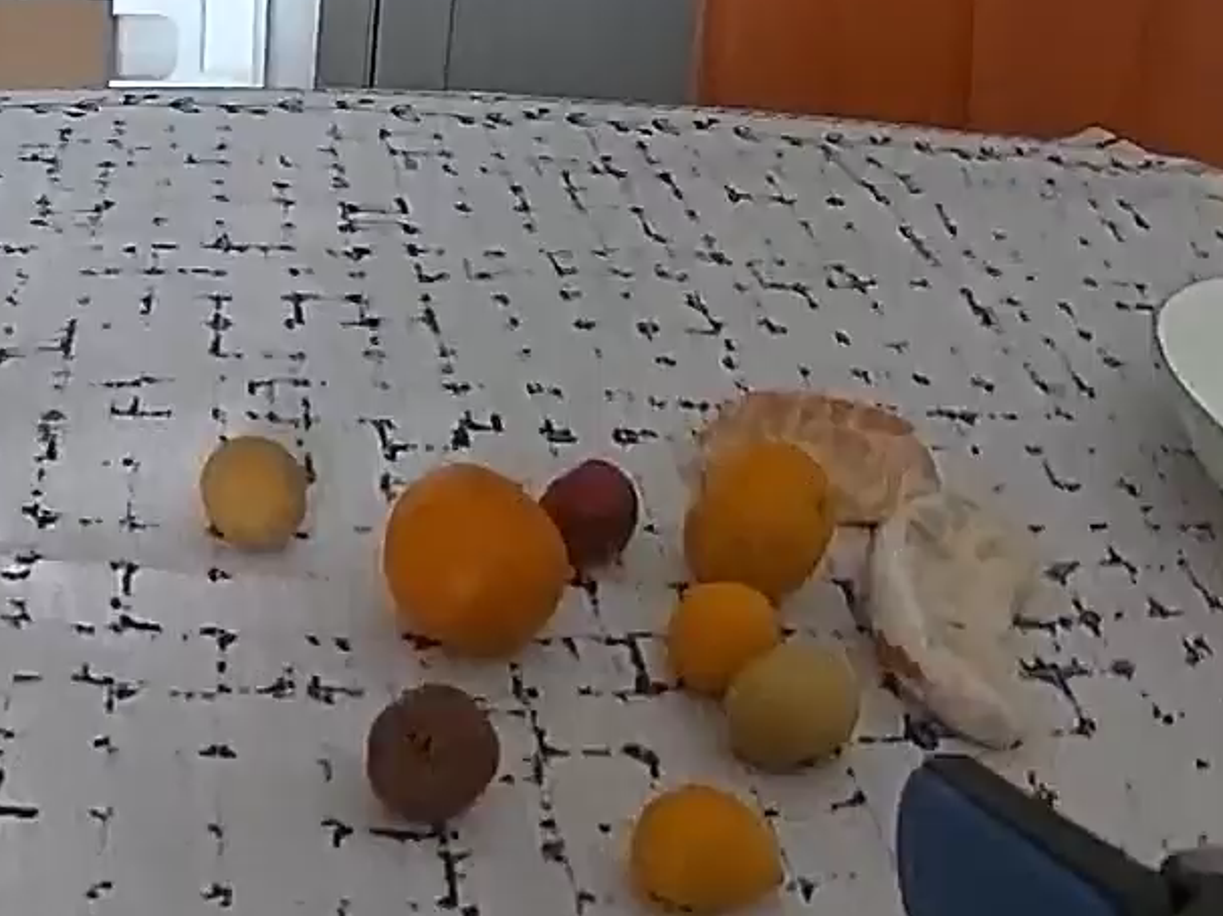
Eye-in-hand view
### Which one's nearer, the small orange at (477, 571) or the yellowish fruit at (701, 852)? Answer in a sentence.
Looking at the small orange at (477, 571) and the yellowish fruit at (701, 852), what sits nearer the lens is the yellowish fruit.

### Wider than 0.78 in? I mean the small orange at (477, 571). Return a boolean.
true

